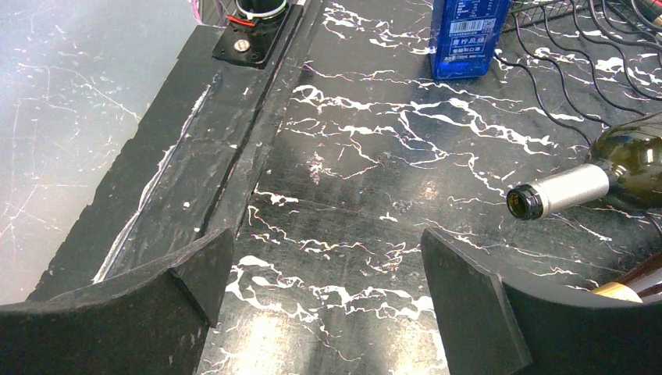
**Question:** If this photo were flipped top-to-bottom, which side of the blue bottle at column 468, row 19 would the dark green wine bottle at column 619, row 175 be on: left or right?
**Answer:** Right

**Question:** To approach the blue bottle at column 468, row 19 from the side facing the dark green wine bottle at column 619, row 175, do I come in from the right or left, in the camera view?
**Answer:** Right

